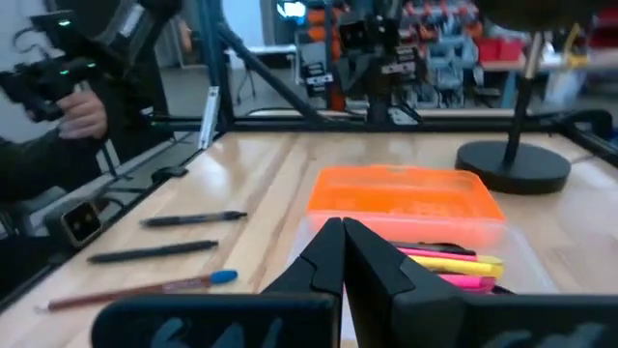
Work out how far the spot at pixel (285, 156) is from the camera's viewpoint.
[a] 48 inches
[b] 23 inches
b
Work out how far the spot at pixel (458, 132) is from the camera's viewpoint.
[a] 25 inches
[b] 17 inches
a
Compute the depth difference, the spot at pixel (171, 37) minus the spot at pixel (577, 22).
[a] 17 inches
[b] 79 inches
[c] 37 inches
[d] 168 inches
d
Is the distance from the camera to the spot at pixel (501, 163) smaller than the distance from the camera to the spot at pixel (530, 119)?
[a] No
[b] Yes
b
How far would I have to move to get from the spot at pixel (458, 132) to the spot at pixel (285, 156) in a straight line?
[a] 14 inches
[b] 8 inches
a
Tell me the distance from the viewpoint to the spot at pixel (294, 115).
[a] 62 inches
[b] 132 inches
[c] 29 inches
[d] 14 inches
c
